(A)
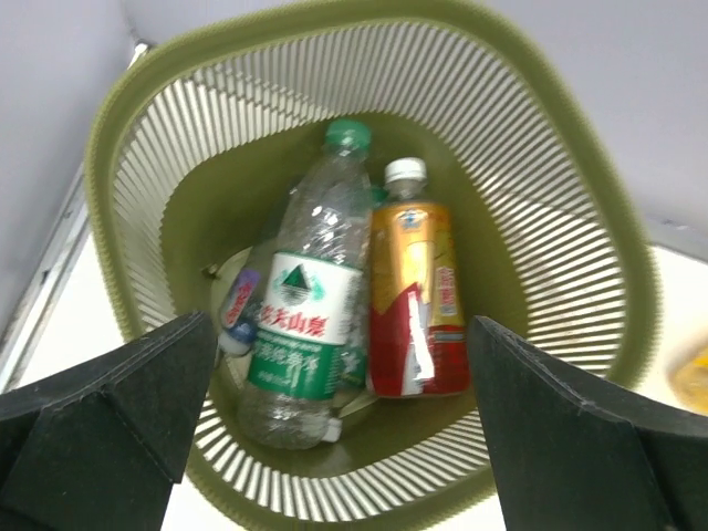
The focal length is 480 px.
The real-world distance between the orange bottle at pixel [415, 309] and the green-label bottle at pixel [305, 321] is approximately 7.7 centimetres.
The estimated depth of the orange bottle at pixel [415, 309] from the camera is 33.3 centimetres.
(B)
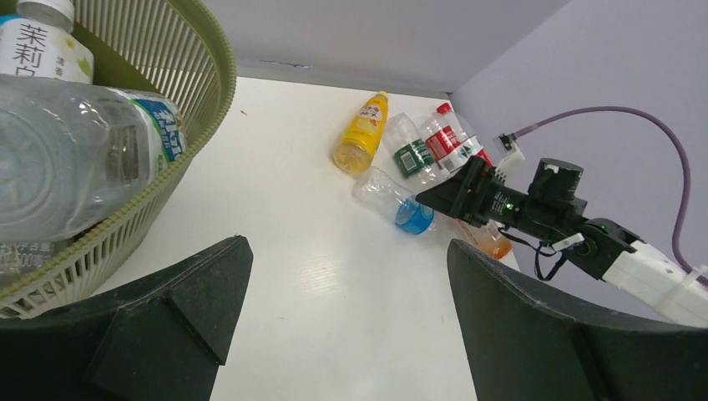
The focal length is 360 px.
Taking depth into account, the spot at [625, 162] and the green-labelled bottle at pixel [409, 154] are 41.1 centimetres apart.
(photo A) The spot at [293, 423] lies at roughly 33.4 centimetres from the camera.
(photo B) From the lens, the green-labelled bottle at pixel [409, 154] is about 70.4 centimetres away.
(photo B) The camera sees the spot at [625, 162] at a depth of 68.3 centimetres.
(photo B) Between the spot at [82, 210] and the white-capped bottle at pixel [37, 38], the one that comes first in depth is the spot at [82, 210].
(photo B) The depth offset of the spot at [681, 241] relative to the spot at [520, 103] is -20.0 centimetres.
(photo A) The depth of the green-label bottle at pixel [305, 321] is 34.0 centimetres.
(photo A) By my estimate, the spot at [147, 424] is 10.3 centimetres from the camera.
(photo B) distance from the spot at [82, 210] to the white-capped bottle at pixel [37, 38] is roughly 16.1 centimetres
